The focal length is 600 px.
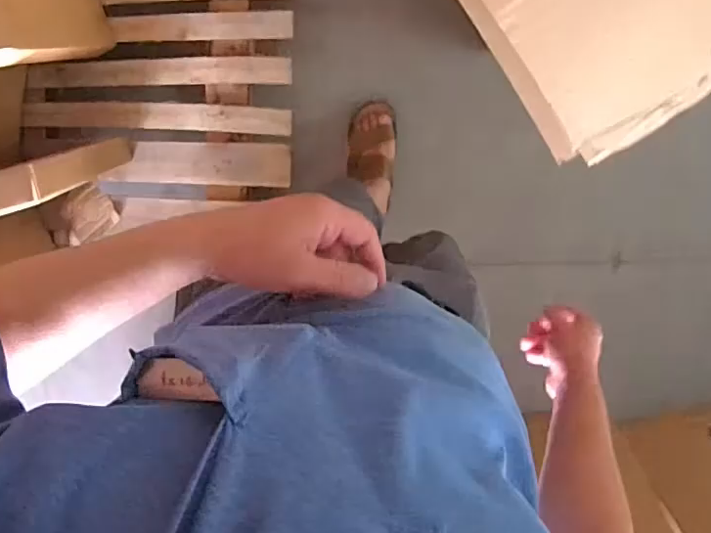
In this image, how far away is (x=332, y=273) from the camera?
1.353 feet

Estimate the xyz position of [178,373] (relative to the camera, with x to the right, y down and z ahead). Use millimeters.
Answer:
(-88, 55, 292)

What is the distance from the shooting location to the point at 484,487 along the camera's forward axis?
0.329 metres

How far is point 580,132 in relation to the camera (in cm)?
97.2

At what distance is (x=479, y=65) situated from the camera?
1.357 metres

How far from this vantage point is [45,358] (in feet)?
1.305

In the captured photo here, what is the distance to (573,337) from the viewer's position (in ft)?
2.114

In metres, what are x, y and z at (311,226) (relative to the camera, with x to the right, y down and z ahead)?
(-0.031, -0.028, 0.422)

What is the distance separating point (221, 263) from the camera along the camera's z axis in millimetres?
400

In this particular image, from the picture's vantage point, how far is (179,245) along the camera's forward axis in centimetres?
39.9

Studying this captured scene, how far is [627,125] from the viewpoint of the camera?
0.955 metres

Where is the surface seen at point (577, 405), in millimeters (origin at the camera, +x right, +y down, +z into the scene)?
(229, 150, 588)
